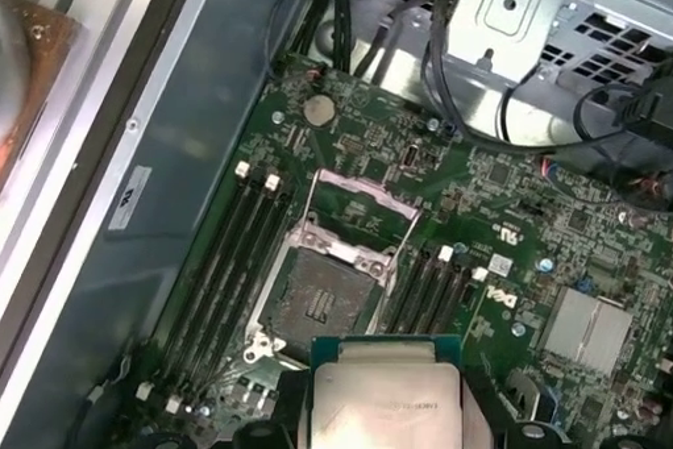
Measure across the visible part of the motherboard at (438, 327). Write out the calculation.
True span: about 30.8 cm
Edge pixels: (202, 228), (657, 420)
Apparent span = sqrt((657 - 202)^2 + (420 - 228)^2) = 494 px
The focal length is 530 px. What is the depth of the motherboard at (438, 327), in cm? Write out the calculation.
Depth = focal length * true span / apparent span = 530 * 30.8 / 494 = 33.0 cm
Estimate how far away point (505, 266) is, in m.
0.33
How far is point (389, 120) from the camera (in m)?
0.34
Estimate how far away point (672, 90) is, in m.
0.26
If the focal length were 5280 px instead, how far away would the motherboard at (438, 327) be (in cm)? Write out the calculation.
Depth = focal length * true span / apparent span = 5280 * 30.8 / 494 = 329.2 cm
